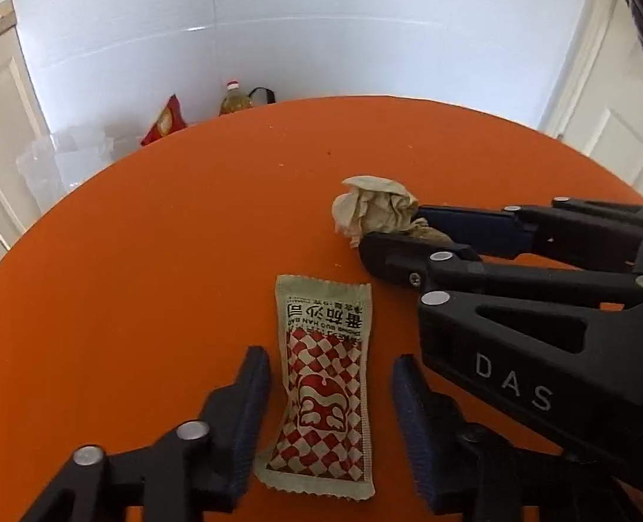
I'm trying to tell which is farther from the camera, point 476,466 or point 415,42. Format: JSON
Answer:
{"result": "point 415,42"}
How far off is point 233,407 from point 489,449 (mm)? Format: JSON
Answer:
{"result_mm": 61}
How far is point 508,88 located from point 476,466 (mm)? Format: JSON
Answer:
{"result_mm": 949}
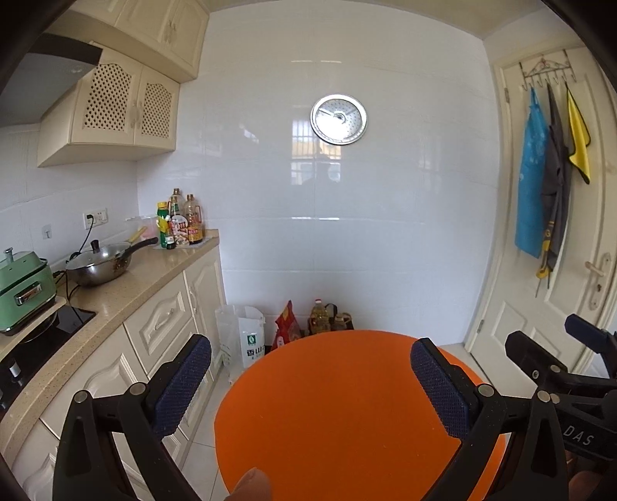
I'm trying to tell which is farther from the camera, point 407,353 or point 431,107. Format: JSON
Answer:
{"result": "point 431,107"}
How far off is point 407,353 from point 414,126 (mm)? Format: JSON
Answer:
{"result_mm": 1129}
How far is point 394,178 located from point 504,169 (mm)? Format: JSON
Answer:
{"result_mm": 705}
